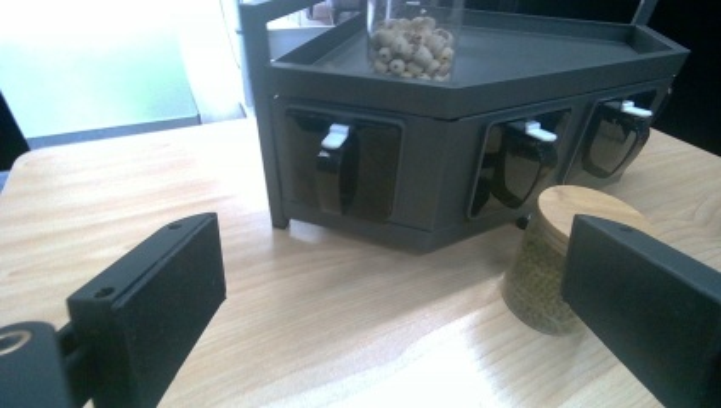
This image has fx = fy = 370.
**Question:** So which is further, the spot at pixel (x=255, y=97) or the spot at pixel (x=181, y=75)?
**Answer:** The spot at pixel (x=181, y=75)

**Question:** Which is closer: the spot at pixel (x=648, y=31), the spot at pixel (x=323, y=72)?
**Answer:** The spot at pixel (x=323, y=72)

**Question:** Is the spot at pixel (x=698, y=174) out past 30 centimetres from the camera? Answer yes or no.
**Answer:** Yes

